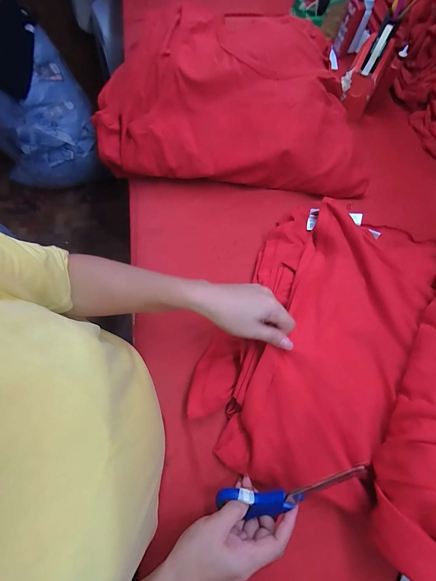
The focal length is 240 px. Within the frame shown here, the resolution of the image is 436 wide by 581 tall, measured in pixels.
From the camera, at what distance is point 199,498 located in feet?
1.056

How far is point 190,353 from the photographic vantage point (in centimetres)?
38.8

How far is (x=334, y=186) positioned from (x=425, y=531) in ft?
1.637

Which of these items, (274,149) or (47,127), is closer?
(274,149)

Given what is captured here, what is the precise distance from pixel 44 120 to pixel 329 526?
166.6cm

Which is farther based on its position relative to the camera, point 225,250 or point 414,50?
point 414,50

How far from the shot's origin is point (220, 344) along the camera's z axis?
390 mm

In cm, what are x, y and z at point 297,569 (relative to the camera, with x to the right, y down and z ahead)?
(10.1, 35.3, 30.2)

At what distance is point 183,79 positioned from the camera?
1.440ft

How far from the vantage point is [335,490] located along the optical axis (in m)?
0.316

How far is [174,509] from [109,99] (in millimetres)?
656

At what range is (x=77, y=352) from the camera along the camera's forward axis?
0.211m

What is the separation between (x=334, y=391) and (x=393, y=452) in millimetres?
83

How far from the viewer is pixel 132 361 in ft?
1.026

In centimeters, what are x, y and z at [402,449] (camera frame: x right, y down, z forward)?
(20.4, 17.6, 26.3)

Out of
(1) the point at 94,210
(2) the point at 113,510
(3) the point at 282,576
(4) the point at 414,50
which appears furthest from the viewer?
(1) the point at 94,210

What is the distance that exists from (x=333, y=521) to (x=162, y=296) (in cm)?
36.7

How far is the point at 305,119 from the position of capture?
43.1cm

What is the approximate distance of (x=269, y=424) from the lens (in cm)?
31.0

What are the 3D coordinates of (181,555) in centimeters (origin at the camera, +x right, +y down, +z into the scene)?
(-3.6, 26.8, 24.4)

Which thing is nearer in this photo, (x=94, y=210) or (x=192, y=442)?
(x=192, y=442)

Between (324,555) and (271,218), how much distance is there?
51.4 cm

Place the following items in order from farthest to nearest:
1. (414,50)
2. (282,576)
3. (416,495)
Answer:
(414,50) → (282,576) → (416,495)
